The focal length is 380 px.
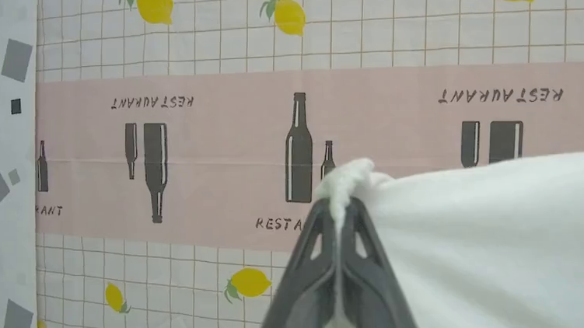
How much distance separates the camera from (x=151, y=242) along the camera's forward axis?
0.709 m

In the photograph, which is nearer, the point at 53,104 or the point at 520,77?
the point at 520,77

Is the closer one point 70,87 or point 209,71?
point 209,71

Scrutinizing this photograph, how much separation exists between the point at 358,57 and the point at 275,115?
0.164 m

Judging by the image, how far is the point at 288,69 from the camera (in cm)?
64.2

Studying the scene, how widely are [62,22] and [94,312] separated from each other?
1.849 ft

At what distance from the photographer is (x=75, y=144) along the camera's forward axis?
2.488ft

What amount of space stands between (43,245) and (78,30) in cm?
42.7

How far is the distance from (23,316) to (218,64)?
660 millimetres

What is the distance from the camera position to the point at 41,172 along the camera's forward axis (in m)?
0.782

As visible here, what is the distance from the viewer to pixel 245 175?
65.9 centimetres

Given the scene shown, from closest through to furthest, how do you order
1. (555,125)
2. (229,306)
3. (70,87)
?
(555,125) → (229,306) → (70,87)

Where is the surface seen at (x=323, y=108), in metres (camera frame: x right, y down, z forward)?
(0.052, -0.092, 0.626)

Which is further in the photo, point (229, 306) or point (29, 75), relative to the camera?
point (29, 75)

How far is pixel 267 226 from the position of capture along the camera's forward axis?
0.644m

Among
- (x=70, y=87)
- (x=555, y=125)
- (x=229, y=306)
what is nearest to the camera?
(x=555, y=125)

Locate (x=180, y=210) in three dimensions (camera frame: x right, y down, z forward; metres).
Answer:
(-0.197, 0.083, 0.692)

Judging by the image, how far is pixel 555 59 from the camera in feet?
1.726

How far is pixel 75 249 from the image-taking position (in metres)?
0.758

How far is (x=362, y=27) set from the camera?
0.608 meters

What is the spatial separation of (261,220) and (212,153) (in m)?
0.146

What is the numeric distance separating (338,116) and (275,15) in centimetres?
20.1

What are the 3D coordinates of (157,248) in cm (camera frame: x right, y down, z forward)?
(-24.4, 15.4, 70.5)
